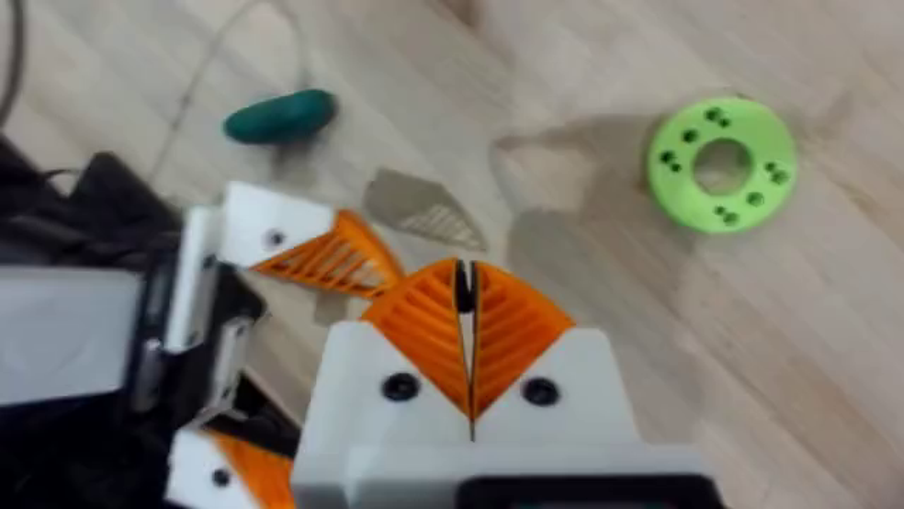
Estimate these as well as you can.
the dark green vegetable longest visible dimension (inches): 3.4
